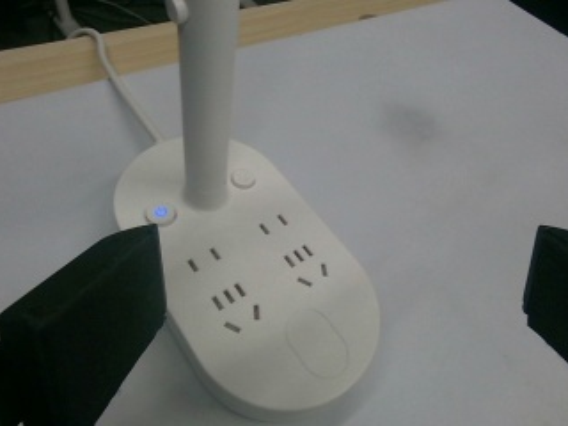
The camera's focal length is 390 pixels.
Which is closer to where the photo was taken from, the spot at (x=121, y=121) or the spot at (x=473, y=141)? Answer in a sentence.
The spot at (x=121, y=121) is nearer the lens.
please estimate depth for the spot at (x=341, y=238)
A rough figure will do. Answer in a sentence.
It's 262 mm away.
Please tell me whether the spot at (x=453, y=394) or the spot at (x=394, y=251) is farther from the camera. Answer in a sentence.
I think the spot at (x=394, y=251).
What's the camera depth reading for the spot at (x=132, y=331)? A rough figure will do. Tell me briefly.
Close to 77 mm.
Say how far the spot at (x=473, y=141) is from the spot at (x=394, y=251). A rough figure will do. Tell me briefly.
roughly 159 mm
